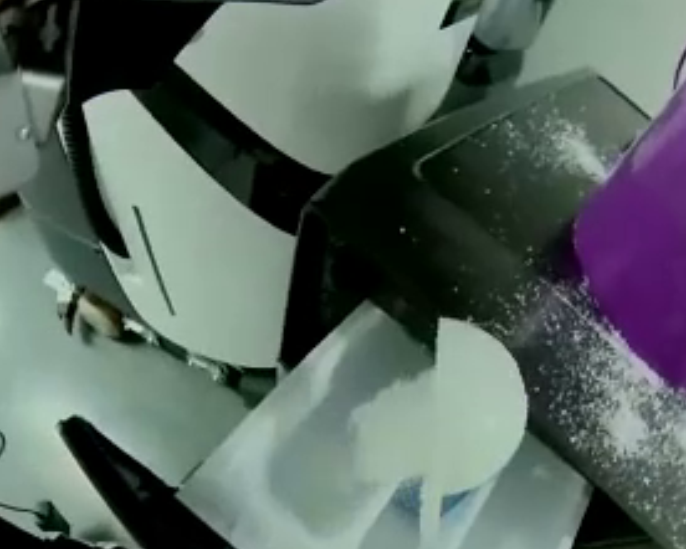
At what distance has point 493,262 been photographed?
0.154 m

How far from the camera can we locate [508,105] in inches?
10.19

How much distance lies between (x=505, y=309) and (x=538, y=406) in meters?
0.041

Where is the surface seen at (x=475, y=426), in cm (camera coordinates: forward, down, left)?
(9.5, 4.2, -3.7)

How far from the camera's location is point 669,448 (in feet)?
0.372

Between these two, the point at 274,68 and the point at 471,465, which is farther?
the point at 274,68

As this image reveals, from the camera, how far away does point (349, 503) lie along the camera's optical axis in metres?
0.131

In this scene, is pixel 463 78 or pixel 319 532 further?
pixel 463 78

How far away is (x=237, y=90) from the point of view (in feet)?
1.149

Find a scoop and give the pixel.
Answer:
[448, 411]

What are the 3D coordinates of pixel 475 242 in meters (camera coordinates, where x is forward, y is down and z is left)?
(0.159, -0.016, -0.056)

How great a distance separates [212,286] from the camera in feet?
1.817

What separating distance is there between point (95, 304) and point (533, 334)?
107.9 cm

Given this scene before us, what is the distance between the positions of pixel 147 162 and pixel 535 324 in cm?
42.7

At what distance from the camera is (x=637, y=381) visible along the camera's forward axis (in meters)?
0.133

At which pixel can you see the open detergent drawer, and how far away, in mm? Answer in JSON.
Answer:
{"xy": [299, 473], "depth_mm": 135}

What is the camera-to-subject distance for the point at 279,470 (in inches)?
5.27

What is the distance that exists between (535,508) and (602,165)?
10.15 inches

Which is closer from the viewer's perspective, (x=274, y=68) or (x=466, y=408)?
(x=466, y=408)
